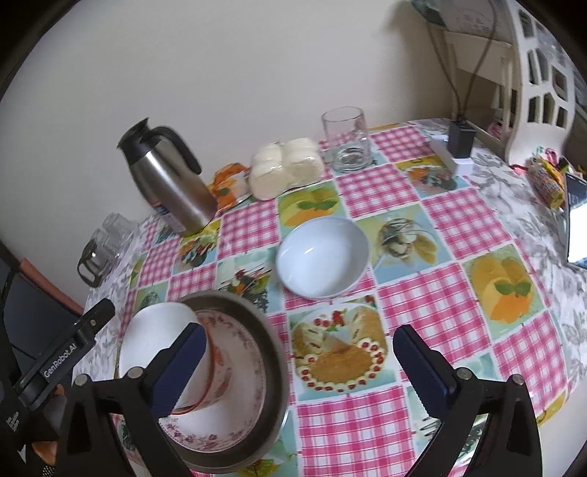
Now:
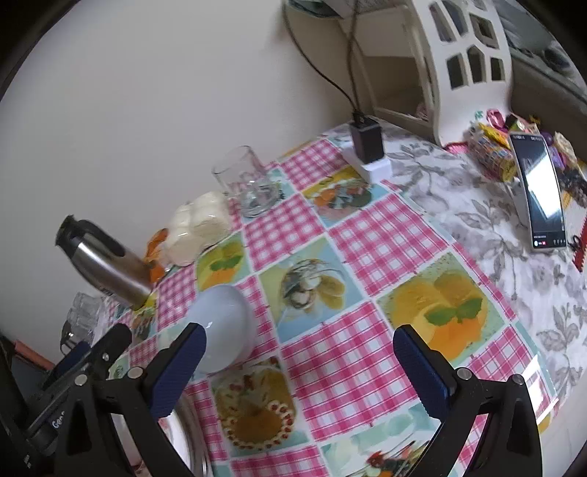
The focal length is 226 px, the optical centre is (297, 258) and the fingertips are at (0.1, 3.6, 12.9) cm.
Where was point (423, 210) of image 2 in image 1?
[494, 208]
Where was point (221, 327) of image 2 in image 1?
[319, 257]
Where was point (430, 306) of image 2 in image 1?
[498, 279]
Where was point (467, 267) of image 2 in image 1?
[522, 258]
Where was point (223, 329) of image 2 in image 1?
[321, 259]
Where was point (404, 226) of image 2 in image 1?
[481, 215]
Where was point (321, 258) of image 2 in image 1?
[416, 220]
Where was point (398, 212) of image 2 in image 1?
[477, 203]
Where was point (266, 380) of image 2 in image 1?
[359, 317]
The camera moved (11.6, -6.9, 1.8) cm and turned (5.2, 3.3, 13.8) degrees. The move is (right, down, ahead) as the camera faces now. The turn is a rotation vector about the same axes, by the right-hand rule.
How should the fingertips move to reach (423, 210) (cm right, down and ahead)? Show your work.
Match in image 1: (494, 208)
Lens distortion: too large to triangulate
Depth by eye ~ 27.6 cm
Right of the camera ~ 17.6 cm
Down from the camera ~ -6.7 cm
From the fingertips = (right, down, depth) - fingertips = (17.6, -6.7, 27.6) - (0.1, 3.6, 12.9) = (17.5, -10.3, 14.7) cm
Would the fingertips close on that exact spot? no
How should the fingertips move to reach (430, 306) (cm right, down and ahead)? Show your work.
Match in image 1: (498, 279)
Lens distortion: too large to triangulate
Depth by eye ~ 21.0 cm
Right of the camera ~ 14.4 cm
Down from the camera ~ 5.2 cm
From the fingertips = (right, down, depth) - fingertips = (14.4, 5.2, 21.0) - (0.1, 3.6, 12.9) = (14.3, 1.6, 8.1) cm
Would the fingertips close on that exact spot? no
